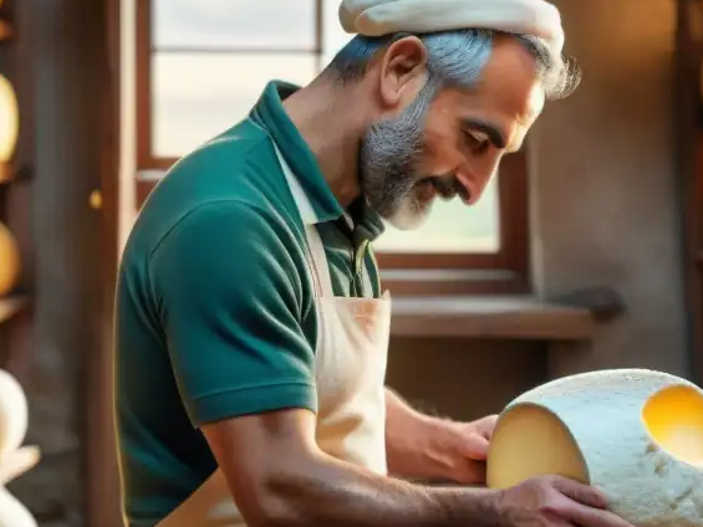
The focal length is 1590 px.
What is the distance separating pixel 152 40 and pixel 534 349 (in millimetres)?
1282

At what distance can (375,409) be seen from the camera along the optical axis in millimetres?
2164

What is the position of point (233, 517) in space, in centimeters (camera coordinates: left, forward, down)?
(15, 198, 32)

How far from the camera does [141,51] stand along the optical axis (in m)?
4.15

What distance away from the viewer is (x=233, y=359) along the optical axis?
5.74ft

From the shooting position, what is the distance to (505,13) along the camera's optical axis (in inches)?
78.8

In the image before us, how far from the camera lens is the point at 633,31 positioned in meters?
3.99

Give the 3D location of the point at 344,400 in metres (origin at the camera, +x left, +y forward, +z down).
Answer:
(0.01, 2.08, 0.18)

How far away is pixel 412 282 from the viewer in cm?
409

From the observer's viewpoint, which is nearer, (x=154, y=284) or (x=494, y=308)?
(x=154, y=284)

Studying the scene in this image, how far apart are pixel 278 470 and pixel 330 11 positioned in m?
2.54

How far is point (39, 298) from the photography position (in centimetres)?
405

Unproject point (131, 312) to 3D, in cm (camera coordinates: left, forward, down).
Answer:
(27, 192, 6)

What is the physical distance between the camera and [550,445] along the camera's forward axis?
6.42 ft

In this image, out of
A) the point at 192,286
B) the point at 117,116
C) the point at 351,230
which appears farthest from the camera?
the point at 117,116

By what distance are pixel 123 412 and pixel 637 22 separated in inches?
93.6

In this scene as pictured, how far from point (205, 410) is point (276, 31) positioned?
2522mm

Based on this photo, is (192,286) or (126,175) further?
(126,175)

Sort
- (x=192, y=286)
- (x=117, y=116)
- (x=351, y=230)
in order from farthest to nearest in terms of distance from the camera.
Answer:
(x=117, y=116) → (x=351, y=230) → (x=192, y=286)

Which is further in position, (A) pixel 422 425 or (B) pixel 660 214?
(B) pixel 660 214

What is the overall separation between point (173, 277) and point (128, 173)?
6.74ft

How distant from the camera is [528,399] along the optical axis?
200 cm

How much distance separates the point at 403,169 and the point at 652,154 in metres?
2.10
